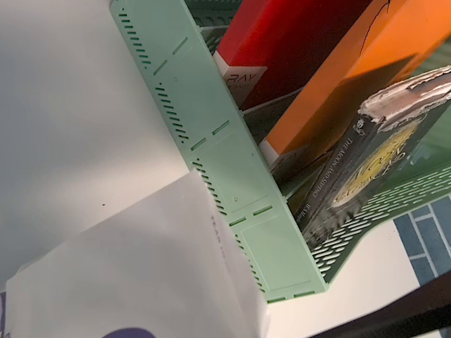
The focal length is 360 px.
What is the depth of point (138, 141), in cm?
33.6
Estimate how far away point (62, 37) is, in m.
0.32
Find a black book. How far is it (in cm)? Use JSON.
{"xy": [402, 110], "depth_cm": 25.6}
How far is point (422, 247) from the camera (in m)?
0.69
